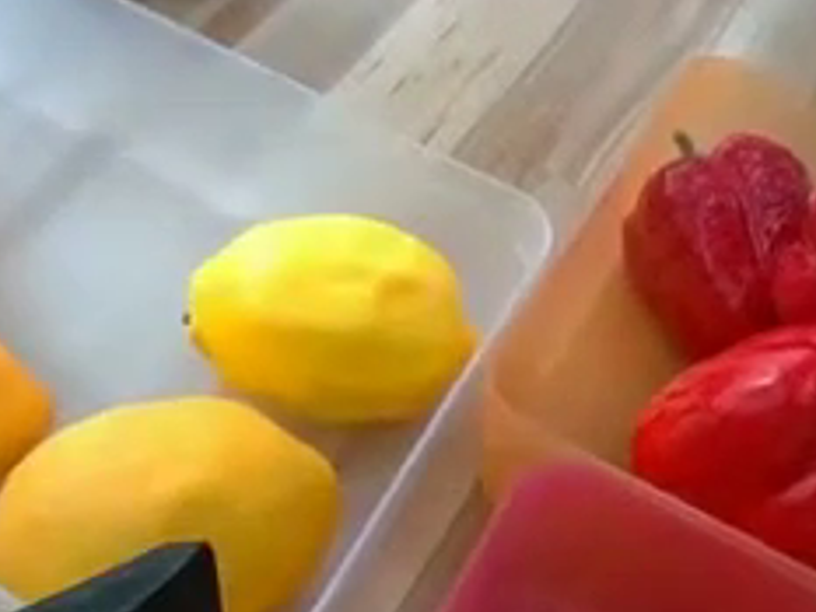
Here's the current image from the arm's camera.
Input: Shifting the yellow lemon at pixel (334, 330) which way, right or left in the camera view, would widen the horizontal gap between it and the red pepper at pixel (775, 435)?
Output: Left.
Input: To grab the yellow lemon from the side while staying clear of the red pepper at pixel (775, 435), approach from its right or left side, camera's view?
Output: Left.
